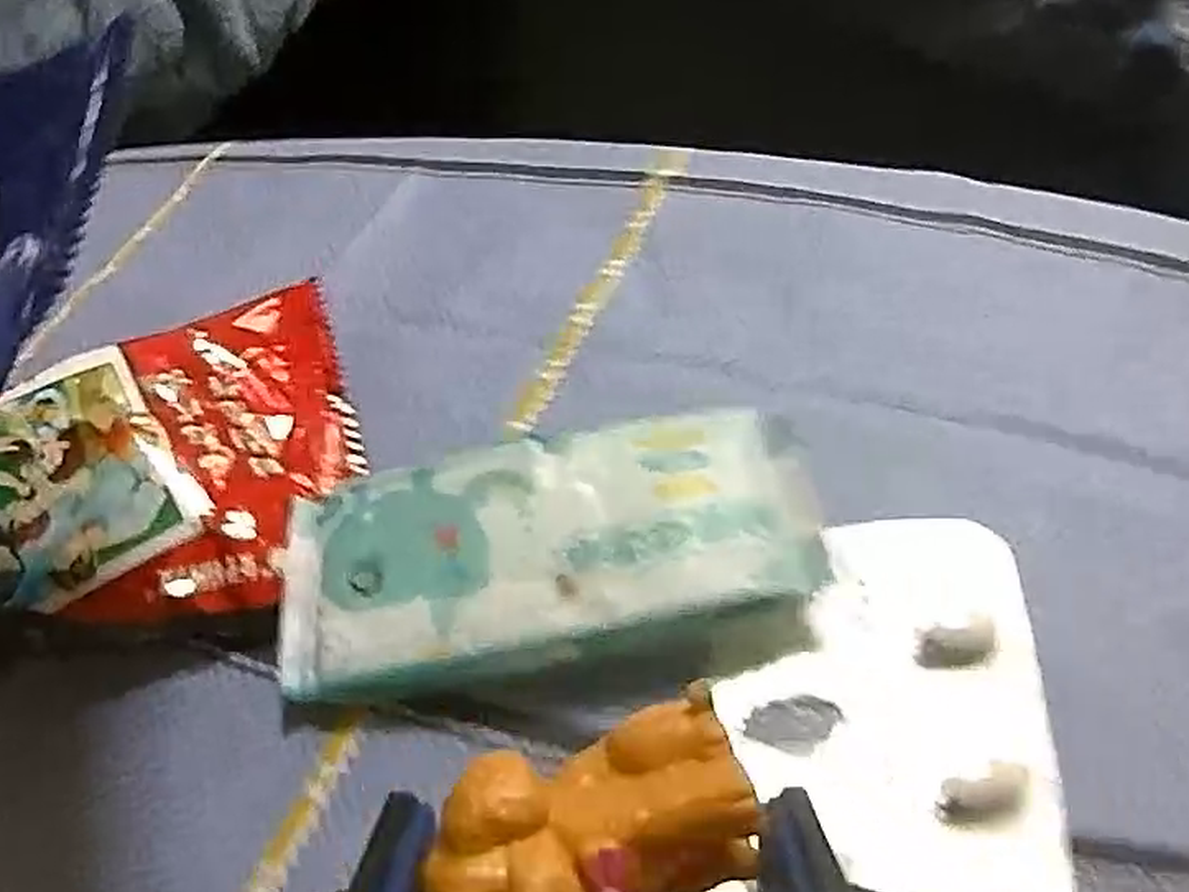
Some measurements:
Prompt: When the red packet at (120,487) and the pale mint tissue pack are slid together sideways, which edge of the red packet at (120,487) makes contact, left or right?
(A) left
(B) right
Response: B

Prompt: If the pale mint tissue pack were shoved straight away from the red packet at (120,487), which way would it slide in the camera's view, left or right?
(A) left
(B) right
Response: B

